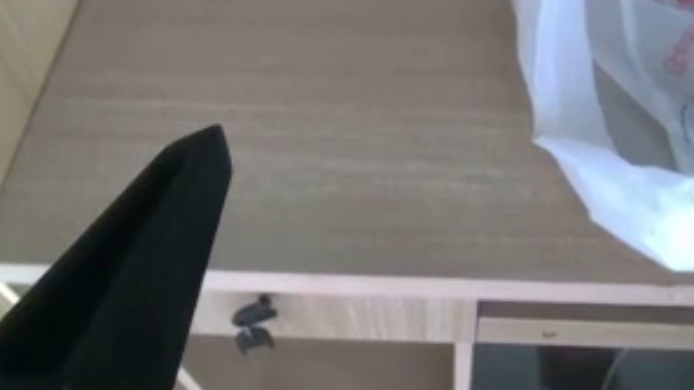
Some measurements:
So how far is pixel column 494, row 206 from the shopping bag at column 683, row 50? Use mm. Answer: 197
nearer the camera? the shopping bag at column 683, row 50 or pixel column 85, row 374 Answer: pixel column 85, row 374
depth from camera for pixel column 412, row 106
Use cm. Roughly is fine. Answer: 55
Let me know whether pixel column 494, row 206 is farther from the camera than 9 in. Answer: yes
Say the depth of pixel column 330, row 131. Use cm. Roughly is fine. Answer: 54
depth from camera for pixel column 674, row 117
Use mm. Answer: 505
